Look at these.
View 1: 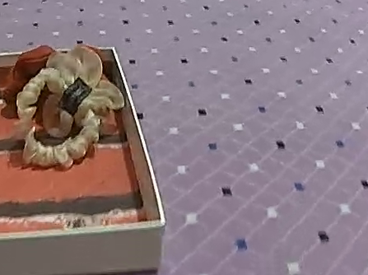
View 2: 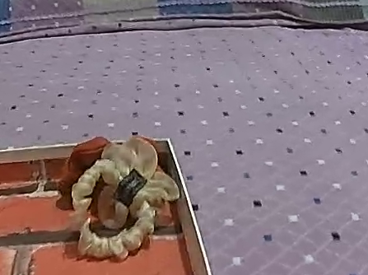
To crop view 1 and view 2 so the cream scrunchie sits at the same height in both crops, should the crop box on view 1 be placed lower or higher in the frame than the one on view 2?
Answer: Higher
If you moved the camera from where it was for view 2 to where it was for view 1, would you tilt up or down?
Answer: Down
